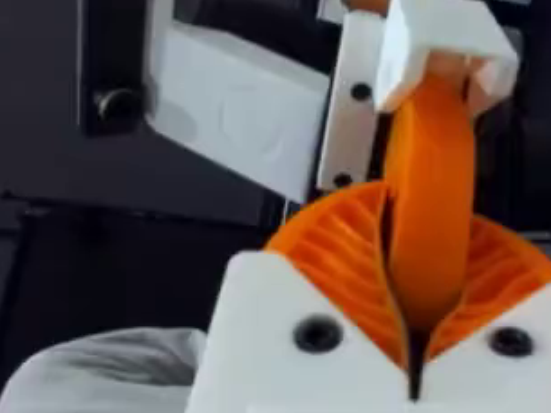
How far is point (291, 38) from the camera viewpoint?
0.339 m

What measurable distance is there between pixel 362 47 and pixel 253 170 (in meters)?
0.083

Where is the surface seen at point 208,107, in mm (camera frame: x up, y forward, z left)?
(44, 299, 29)

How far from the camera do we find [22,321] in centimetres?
187.0

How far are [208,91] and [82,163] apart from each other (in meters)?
1.782

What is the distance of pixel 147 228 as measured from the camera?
1948 mm

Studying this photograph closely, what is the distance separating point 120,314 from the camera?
188.2 centimetres

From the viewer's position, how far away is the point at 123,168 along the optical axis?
1999mm

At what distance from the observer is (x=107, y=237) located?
6.341ft

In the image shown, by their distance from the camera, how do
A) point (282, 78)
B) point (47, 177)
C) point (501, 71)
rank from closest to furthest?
point (501, 71) → point (282, 78) → point (47, 177)

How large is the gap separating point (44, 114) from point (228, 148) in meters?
1.839

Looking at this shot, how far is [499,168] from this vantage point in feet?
1.267

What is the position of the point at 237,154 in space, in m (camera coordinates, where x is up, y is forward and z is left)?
(0.023, 0.298, 0.016)

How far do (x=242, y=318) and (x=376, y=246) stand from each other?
0.042 metres

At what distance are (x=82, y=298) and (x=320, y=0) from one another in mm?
1351

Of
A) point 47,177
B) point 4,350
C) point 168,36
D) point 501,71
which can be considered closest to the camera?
point 501,71

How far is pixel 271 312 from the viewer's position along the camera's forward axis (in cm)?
14.8

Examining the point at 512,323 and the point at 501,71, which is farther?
the point at 501,71

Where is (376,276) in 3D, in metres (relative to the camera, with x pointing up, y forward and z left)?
(-0.018, 0.165, -0.025)

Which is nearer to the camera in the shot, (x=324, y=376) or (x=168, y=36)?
(x=324, y=376)

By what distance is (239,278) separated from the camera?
15.3 cm

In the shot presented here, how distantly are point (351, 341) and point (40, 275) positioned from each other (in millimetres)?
1865

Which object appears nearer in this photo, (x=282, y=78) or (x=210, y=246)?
(x=282, y=78)
